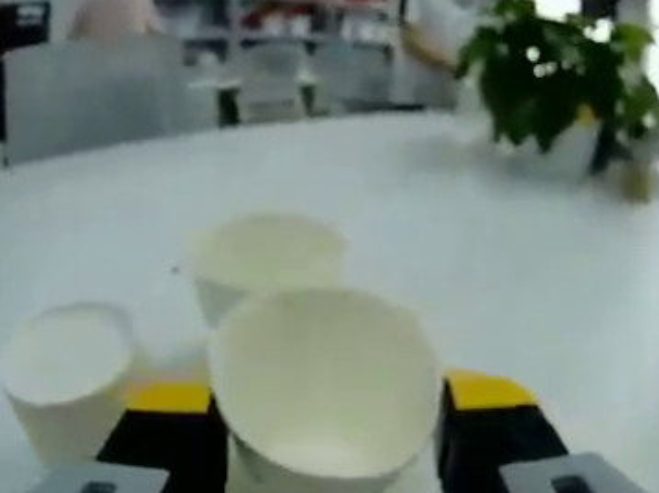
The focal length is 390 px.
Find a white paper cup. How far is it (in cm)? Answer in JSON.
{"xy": [262, 252], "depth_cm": 17.3}
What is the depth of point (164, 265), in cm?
31.6
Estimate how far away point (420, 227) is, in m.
0.397
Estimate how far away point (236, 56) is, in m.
4.828
